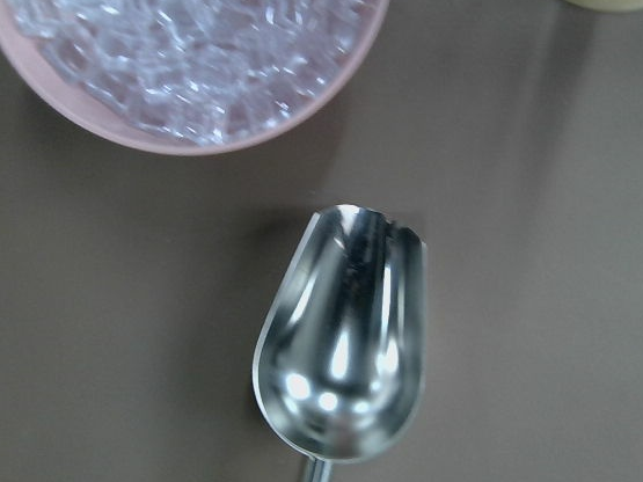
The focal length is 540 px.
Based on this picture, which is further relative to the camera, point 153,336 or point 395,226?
point 153,336

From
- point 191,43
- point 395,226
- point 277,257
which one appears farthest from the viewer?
point 277,257

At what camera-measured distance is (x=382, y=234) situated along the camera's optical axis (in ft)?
1.052

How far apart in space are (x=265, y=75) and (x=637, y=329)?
28.3 cm

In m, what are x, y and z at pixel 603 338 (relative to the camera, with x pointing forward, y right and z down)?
(0.343, 0.182, 0.063)

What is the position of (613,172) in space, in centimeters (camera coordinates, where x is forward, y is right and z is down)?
(33.8, 18.7, -4.4)

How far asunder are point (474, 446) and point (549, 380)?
0.065m

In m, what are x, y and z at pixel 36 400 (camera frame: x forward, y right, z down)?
(0.352, -0.184, 0.103)

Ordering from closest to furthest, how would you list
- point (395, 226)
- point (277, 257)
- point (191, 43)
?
point (191, 43) < point (395, 226) < point (277, 257)

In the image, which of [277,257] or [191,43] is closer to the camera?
[191,43]

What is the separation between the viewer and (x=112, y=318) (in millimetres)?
349

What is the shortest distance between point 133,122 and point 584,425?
0.334 meters

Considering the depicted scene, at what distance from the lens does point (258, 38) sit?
0.979ft

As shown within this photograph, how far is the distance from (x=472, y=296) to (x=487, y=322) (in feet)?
0.065

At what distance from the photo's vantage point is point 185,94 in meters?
0.298

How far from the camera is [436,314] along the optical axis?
34.5 centimetres

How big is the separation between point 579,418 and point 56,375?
340 millimetres

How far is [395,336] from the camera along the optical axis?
0.315 metres

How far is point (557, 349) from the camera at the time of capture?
0.344 metres

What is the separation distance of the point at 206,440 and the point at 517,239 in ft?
0.784

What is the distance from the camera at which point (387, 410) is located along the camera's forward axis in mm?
311

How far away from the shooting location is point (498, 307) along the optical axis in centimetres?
34.4

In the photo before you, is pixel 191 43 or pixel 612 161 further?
pixel 612 161
